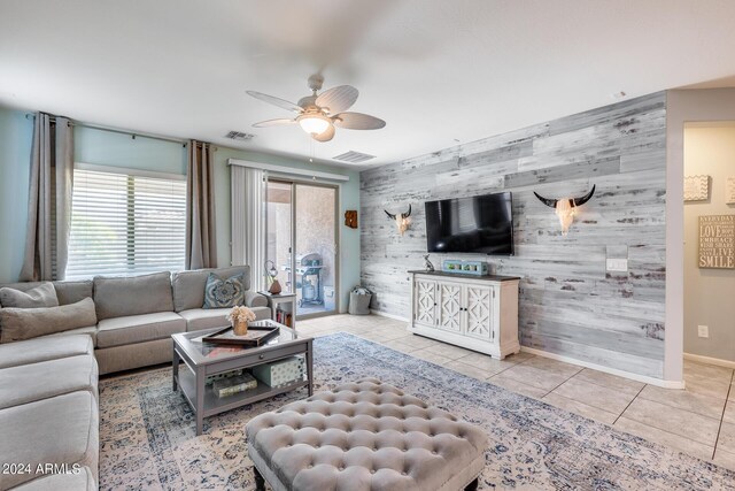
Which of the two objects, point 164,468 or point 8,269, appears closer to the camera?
point 164,468

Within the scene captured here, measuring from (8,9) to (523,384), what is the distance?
14.9ft

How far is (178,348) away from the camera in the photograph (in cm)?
264

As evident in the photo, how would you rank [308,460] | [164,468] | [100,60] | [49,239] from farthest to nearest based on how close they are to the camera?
[49,239] > [100,60] > [164,468] > [308,460]

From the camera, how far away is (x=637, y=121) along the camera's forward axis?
10.2 ft

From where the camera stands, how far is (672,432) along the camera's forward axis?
2248 millimetres

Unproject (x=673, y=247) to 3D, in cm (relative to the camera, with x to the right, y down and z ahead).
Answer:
(272, 2, 293)

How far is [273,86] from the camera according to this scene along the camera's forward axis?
2867mm

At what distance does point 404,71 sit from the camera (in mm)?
2635

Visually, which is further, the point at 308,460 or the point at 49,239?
the point at 49,239

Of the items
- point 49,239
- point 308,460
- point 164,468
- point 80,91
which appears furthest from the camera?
point 49,239

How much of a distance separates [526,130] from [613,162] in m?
1.01

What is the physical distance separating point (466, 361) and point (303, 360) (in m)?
1.84

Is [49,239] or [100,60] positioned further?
[49,239]

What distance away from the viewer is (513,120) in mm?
3674

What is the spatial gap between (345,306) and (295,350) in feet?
11.4

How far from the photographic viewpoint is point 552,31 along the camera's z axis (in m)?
2.12

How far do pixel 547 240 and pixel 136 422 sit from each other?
13.6ft

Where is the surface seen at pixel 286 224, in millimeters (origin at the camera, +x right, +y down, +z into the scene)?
(-1343, -343, 5473)

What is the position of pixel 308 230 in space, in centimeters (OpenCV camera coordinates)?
(-103, -26, 572)

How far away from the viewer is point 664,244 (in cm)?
296

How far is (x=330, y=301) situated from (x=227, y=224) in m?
2.25

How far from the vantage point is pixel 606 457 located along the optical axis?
2.00 m
